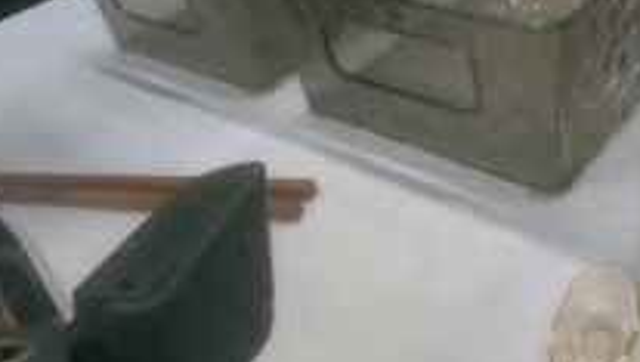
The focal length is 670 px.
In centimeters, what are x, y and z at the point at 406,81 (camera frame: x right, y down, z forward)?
(4.6, -5.2, 35.2)

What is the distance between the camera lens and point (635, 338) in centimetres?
20.2

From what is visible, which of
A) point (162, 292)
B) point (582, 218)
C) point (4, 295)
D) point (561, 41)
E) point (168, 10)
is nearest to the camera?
point (162, 292)

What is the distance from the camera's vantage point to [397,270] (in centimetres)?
25.4

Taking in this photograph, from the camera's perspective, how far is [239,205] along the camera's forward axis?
0.296ft

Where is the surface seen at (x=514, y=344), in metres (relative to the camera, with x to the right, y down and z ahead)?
(0.064, 0.054, 0.215)

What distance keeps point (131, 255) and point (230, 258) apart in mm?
13

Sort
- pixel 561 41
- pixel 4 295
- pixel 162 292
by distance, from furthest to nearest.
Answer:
1. pixel 4 295
2. pixel 561 41
3. pixel 162 292

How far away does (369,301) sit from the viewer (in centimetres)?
24.5

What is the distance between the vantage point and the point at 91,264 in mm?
301

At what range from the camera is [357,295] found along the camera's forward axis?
249 millimetres

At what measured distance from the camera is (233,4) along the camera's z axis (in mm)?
350

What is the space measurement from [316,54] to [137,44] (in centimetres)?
17.1

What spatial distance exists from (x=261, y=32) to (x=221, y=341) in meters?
0.299

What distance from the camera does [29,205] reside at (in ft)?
1.138

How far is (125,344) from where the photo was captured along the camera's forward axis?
0.228 feet

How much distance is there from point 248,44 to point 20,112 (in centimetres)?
15.4

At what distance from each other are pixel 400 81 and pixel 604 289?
0.168 m

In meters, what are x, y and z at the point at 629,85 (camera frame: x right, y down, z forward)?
(0.135, -0.042, 0.275)

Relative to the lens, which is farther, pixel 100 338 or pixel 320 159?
pixel 320 159

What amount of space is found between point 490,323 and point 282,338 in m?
0.073

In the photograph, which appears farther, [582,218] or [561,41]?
[582,218]

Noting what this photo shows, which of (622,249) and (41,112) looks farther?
(41,112)
